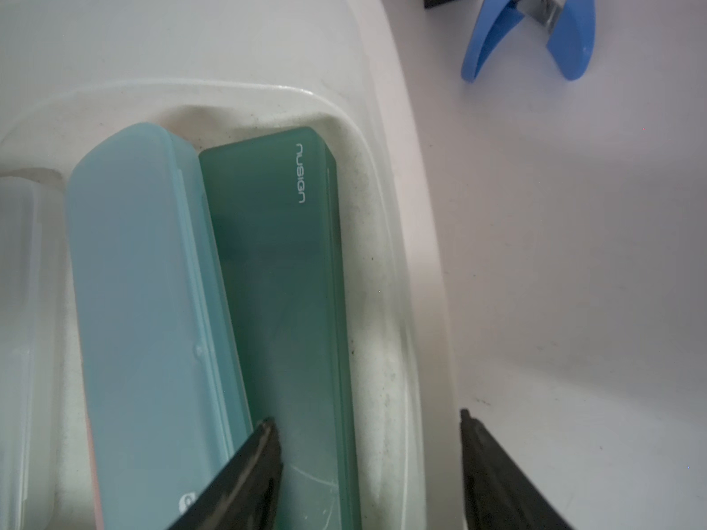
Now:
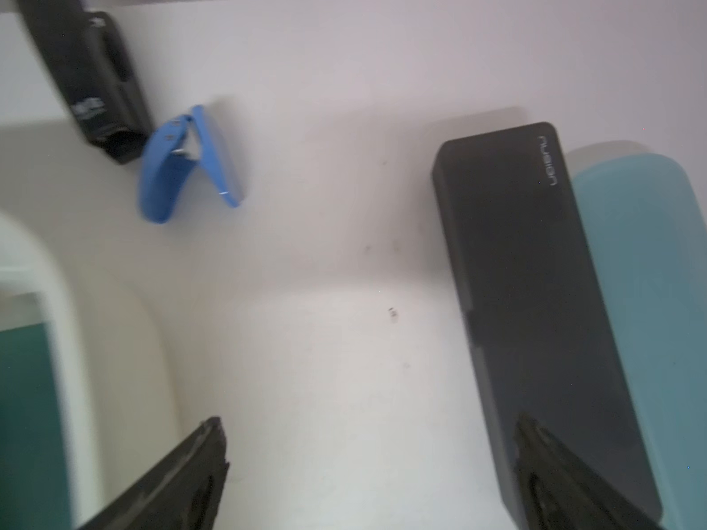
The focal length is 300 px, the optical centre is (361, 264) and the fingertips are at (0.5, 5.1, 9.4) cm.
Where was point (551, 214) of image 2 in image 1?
out of view
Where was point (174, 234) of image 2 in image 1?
[476, 97]
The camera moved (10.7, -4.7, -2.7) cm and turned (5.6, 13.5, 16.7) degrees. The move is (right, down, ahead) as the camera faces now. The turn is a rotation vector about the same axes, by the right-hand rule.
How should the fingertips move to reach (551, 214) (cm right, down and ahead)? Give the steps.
In image 1: out of view, so can't triangulate
Depth by eye ≈ 16.8 cm
Right of the camera ≈ 10.6 cm
Down from the camera ≈ -2.6 cm
Offset = (right, down, depth) - fingertips = (10.6, -2.6, 16.8) - (0.5, 5.1, 9.4) = (10.1, -7.7, 7.4) cm
If I closed now, would that point be between the fingertips? no
